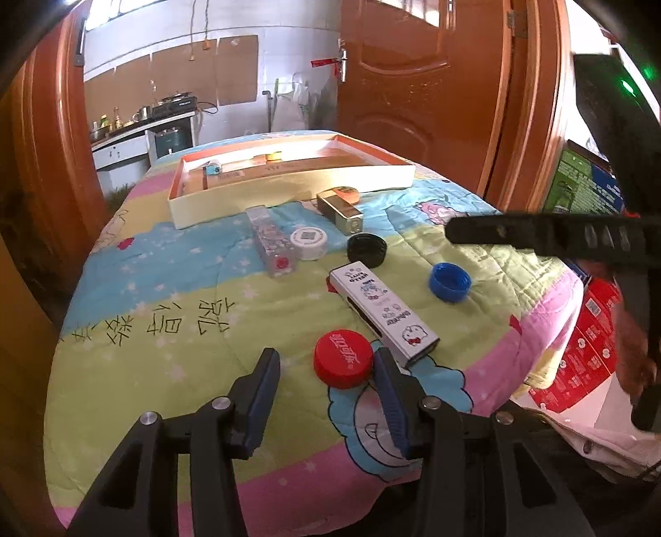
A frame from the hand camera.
- does the surface at (x=240, y=302) sit further than 360 mm away from the lens
(Y/N)
= N
- Looking at this photo, what's the depth of the surface at (x=204, y=173)? (Unit: mm)
= 333
- Answer this for the image: the surface at (x=488, y=110) closer to the camera than the surface at (x=316, y=181)? (Y/N)
= N
